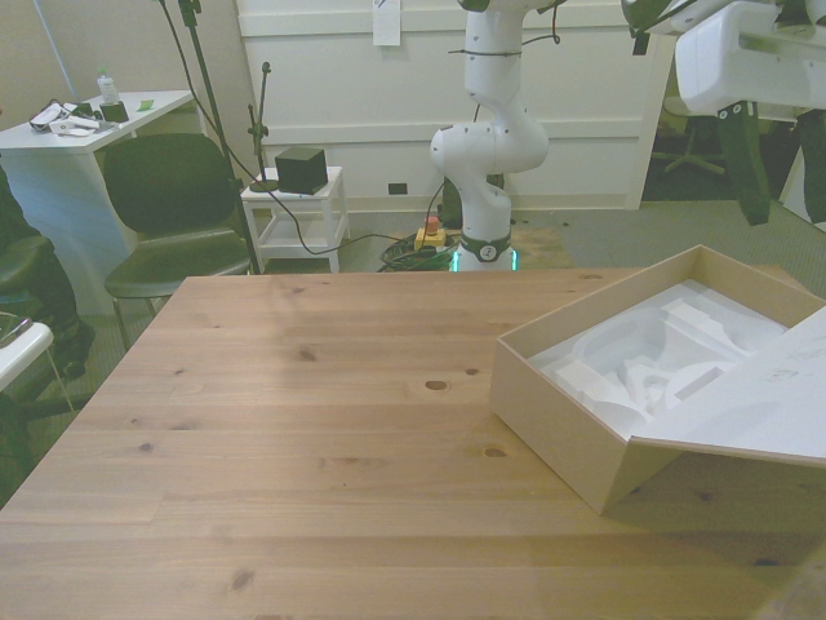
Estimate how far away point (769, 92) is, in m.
0.421
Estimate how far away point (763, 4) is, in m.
0.414
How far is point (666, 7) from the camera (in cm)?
50.9
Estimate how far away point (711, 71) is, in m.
0.403
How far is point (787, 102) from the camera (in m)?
0.433
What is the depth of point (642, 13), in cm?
52.9
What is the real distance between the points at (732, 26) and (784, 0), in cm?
6.0
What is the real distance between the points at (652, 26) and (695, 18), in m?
0.119
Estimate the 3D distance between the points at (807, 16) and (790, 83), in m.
0.056
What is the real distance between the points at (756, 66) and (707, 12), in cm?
6.0
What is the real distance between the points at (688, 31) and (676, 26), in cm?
1.8
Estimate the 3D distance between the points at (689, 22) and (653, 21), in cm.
10.9
